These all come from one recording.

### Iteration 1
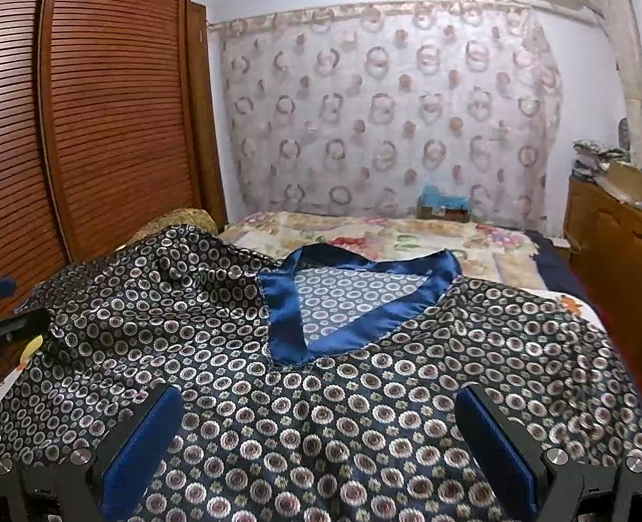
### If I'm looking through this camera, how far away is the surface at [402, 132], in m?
1.85 m

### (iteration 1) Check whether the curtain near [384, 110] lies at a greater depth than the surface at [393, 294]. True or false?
true


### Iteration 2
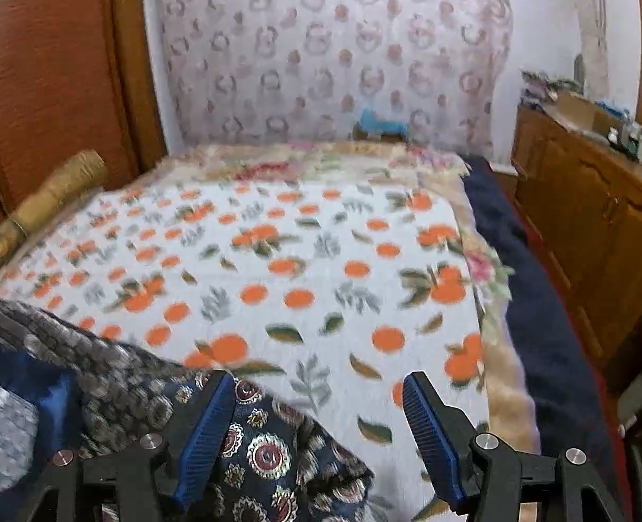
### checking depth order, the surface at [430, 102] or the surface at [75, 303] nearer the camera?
the surface at [75, 303]

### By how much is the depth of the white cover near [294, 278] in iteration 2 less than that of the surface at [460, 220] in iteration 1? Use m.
1.45 m

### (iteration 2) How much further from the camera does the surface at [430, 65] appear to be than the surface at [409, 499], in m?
1.47 m

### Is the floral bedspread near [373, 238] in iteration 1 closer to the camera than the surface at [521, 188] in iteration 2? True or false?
true

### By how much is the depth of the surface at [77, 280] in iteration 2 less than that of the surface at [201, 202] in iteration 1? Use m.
1.15 m

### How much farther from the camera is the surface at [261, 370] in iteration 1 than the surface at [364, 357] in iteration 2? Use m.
0.09 m

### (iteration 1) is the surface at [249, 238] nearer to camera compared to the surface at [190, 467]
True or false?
false

